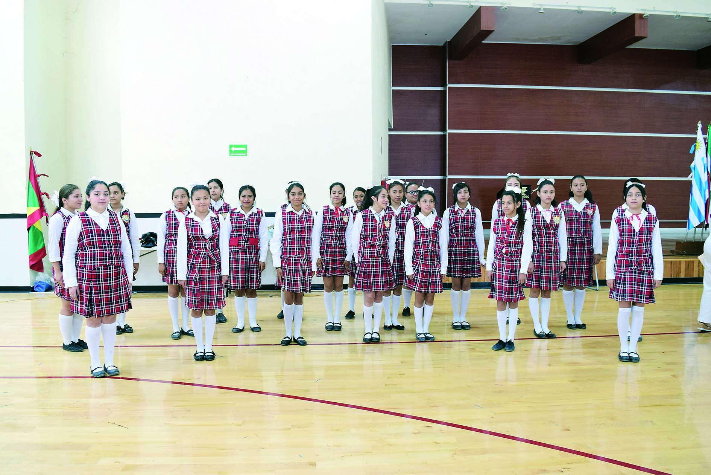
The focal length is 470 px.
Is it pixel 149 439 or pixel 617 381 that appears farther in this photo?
pixel 617 381

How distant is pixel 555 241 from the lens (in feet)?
14.3

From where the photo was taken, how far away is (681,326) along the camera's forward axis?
182 inches

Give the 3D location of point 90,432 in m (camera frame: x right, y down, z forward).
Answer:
(-1.36, 1.00, 2.44)

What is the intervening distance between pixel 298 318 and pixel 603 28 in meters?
7.21

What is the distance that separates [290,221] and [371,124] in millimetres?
2772

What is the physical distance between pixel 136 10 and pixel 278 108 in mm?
2250

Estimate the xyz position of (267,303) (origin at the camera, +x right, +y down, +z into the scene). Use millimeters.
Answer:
(-1080, 801, 5805)

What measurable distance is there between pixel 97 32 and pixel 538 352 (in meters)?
7.25

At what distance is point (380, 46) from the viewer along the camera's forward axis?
6.66 meters

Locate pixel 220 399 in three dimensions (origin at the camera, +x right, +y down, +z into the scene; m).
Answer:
(-0.81, 0.98, 2.86)

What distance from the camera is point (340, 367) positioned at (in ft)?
11.3

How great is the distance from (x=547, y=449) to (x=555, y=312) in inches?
129

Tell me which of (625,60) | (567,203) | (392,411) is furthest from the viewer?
(625,60)

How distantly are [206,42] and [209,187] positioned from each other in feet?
8.94

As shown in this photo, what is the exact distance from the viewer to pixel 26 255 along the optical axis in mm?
6352

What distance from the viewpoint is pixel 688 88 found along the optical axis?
877 cm

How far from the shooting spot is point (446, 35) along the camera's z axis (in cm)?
815

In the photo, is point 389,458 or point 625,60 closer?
point 389,458

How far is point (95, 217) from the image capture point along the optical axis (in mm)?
3180

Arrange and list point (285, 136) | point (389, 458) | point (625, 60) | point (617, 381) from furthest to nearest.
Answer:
point (625, 60) > point (285, 136) > point (617, 381) > point (389, 458)

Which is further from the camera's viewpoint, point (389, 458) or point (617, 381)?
point (617, 381)

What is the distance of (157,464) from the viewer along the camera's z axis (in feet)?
6.95
